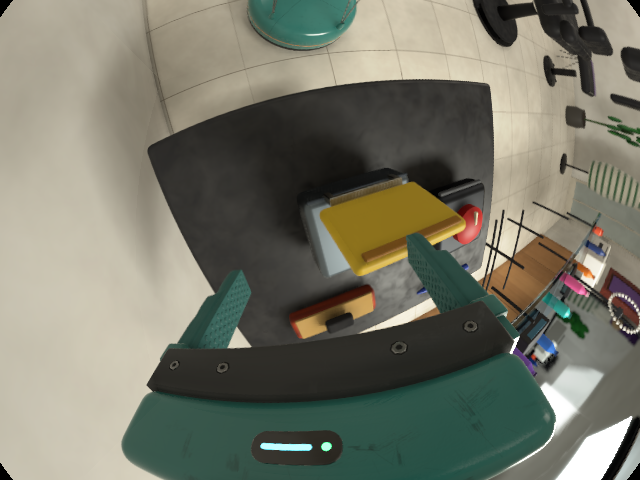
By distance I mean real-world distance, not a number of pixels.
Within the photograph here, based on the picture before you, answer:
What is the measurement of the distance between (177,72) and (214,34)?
10.69 inches

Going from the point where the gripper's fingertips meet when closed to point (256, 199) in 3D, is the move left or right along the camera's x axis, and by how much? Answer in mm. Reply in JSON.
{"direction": "left", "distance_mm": 88}

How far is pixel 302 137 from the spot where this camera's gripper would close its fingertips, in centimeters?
20.2

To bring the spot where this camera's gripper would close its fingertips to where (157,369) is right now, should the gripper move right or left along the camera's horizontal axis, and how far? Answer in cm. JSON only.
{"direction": "left", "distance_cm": 5.9}

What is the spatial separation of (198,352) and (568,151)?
494.7cm

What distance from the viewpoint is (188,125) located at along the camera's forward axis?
0.964 meters

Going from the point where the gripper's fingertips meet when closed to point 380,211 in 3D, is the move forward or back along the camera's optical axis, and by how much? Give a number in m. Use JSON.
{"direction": "forward", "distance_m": 0.064}

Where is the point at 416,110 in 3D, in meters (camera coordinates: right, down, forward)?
(0.151, -0.203, 0.308)

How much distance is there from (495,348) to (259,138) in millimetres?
299

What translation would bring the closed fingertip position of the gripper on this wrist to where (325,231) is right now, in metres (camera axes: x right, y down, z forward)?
(0.004, -0.027, 0.118)

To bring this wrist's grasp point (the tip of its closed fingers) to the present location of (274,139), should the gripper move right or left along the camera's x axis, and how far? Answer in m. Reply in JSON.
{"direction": "left", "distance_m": 0.060}

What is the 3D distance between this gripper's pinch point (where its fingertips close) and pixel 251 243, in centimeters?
20.4

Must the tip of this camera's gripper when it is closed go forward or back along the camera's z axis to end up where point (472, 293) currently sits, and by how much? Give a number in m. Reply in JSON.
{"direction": "back", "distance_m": 0.074}

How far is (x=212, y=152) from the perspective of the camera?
25.9 cm

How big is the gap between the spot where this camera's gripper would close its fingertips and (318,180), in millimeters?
193

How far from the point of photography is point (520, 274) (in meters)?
2.182

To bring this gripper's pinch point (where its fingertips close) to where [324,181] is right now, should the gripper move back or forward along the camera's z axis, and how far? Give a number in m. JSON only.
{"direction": "forward", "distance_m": 0.168}

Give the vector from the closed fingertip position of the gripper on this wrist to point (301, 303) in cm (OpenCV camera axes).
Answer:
(-3.5, 9.5, 25.2)

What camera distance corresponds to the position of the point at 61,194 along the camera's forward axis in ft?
0.807

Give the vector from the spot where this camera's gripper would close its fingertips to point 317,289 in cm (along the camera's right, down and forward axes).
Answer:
(-0.7, 6.8, 24.8)
